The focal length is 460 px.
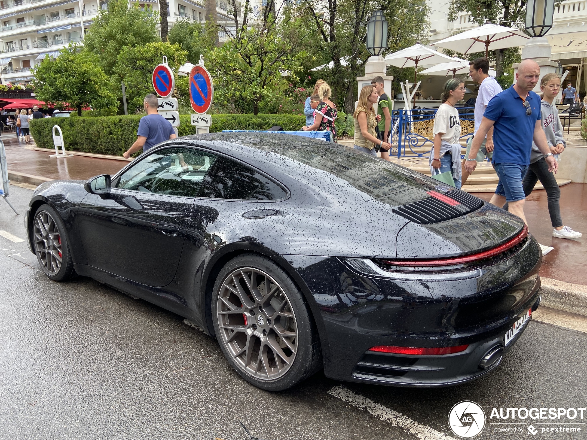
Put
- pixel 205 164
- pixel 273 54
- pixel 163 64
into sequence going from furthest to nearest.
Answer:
pixel 273 54 > pixel 163 64 > pixel 205 164

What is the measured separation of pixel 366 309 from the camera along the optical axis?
2.23 m

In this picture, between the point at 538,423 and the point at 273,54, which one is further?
the point at 273,54

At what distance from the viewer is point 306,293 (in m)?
2.39

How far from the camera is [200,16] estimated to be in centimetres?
6328

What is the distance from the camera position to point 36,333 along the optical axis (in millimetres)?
3518

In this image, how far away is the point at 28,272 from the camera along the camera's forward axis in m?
4.88

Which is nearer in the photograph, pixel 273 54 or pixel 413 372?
pixel 413 372

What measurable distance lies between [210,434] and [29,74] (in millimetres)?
78773

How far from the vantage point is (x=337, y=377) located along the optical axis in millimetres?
2408

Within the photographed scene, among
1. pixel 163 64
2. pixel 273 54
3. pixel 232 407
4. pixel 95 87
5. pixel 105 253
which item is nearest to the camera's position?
pixel 232 407

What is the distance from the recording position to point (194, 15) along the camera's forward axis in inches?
2525

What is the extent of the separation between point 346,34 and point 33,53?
66.1 meters

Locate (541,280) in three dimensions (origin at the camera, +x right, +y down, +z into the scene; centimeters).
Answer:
(222, 54, 411)

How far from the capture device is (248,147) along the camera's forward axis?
314 centimetres

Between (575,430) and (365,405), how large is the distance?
1.07 metres

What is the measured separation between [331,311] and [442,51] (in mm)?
28644

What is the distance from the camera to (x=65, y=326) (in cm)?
362

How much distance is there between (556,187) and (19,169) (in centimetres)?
1347

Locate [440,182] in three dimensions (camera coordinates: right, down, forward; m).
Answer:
(1.06, -0.27, 3.31)

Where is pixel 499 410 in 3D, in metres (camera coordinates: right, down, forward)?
(1.14, 1.05, 2.53)

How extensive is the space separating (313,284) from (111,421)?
4.37 ft

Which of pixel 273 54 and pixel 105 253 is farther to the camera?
pixel 273 54
